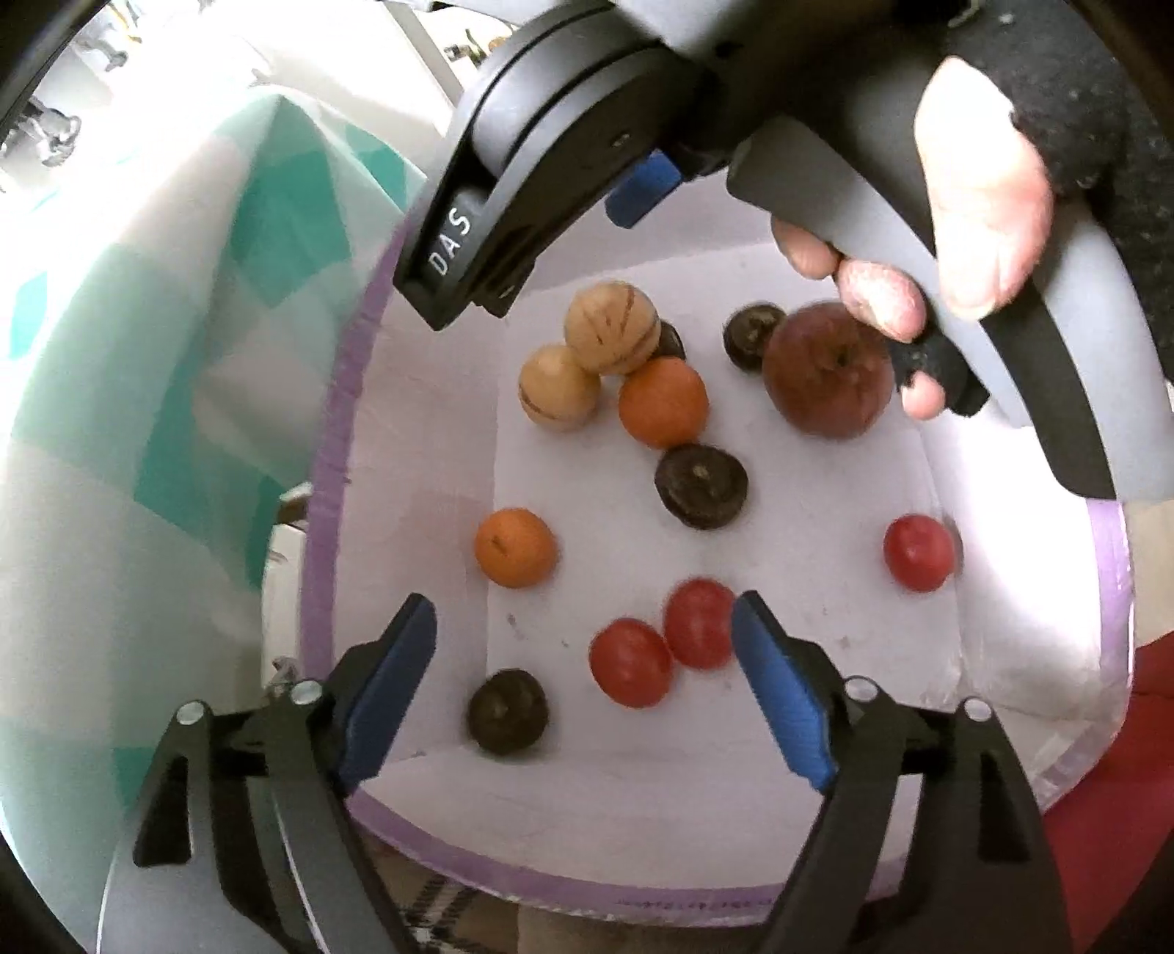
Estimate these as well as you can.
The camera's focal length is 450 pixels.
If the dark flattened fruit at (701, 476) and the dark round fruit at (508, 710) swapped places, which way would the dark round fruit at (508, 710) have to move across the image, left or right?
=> Right
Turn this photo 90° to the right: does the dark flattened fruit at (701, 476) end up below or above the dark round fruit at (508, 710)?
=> Below
